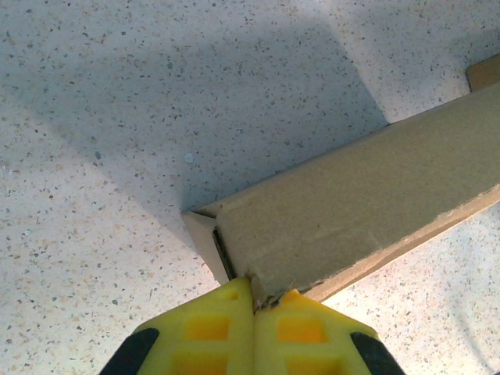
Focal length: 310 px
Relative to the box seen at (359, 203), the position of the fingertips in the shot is lower.
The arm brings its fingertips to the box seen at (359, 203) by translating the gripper 0.04 metres to the right, 0.02 metres up and 0.03 metres forward.
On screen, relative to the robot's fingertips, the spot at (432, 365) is lower.
